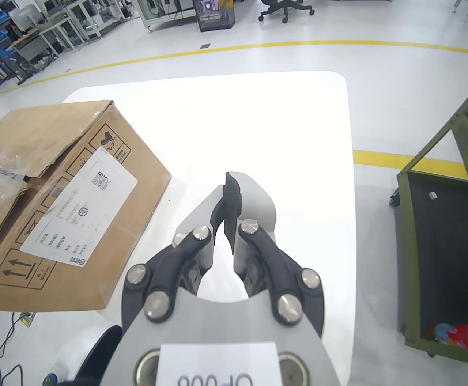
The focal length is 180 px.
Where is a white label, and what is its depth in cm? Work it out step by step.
Location: (74, 205)
Edges: (49, 259), (120, 163)
Size in the image = sqrt((120 - 49)^2 + (259 - 163)^2) = 119 px
Actual size: about 13.1 cm
Distance = focal length * actual size / size in the image = 180 * 13.1 / 119 = 19.8 cm
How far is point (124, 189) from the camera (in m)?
0.247
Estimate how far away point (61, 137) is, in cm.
18.8
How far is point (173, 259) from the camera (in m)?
0.071
